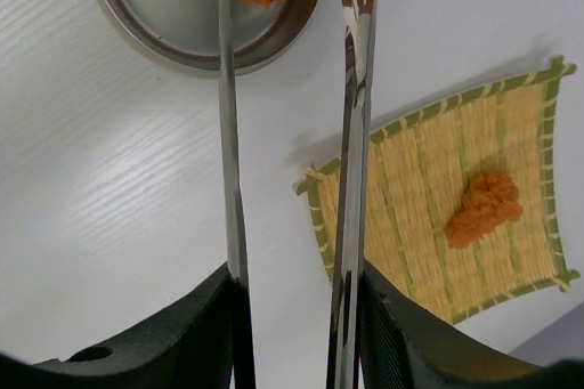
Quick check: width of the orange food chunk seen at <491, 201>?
My estimate is 0.039 m.

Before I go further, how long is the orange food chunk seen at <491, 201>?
Roughly 0.055 m.

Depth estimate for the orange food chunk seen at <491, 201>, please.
Close to 0.333 m.

